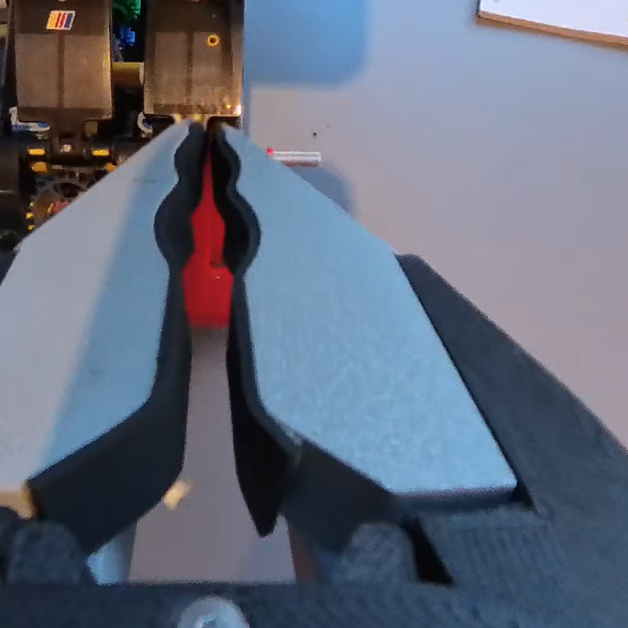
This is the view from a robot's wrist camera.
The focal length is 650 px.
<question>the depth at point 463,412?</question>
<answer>80 mm</answer>
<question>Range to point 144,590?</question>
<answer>56 mm</answer>
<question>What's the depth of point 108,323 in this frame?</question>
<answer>82 mm</answer>
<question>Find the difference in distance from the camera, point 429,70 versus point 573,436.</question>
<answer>139 mm</answer>
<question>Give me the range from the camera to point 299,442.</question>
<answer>73 mm</answer>
